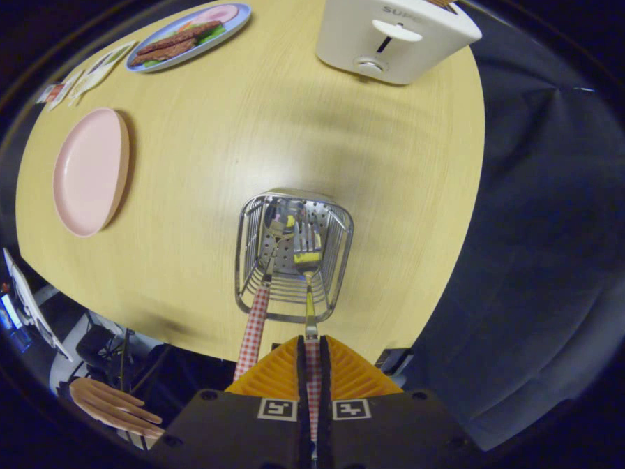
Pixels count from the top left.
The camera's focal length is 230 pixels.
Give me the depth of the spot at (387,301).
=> roughly 28.9 centimeters
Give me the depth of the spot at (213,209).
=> roughly 24.1 centimeters
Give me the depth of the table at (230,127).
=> roughly 21.6 centimeters
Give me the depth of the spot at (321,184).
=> roughly 24.3 centimeters
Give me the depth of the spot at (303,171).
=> roughly 23.8 centimeters
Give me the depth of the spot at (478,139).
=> roughly 22.9 centimeters
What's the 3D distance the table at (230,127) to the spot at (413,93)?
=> roughly 23.4 centimeters
